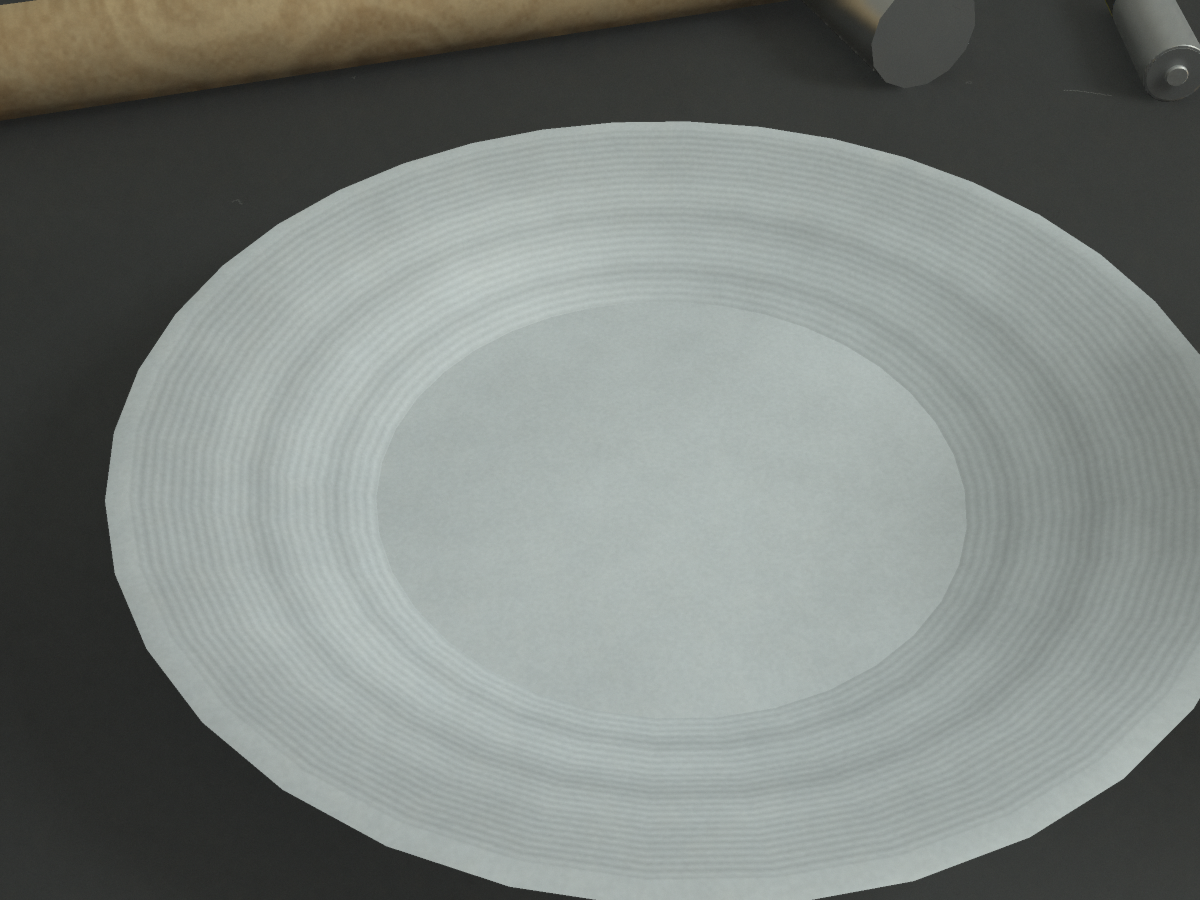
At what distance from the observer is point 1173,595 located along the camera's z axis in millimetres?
170

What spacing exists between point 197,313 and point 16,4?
5.02 inches

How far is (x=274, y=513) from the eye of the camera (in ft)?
0.632

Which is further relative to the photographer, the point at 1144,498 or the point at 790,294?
the point at 790,294

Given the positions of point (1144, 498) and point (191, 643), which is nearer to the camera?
point (191, 643)

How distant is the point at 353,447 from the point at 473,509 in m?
0.024

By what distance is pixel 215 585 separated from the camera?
0.175m

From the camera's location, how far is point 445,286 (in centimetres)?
23.6

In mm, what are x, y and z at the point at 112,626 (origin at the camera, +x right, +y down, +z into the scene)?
(-72, 26, 192)

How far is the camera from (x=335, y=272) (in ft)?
0.752

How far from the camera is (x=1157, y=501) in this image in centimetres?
18.5

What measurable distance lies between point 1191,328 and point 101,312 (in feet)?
0.677

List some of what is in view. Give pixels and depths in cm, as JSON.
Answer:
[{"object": "plate", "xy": [671, 513], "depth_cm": 20.2}]

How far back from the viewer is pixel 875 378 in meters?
0.226

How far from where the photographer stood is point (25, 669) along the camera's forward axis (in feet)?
0.610

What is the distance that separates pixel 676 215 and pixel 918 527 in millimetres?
83

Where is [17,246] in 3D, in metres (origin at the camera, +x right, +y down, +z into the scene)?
(-0.119, -0.042, 0.265)

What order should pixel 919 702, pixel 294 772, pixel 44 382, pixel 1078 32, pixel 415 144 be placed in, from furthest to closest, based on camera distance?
pixel 1078 32
pixel 415 144
pixel 44 382
pixel 919 702
pixel 294 772
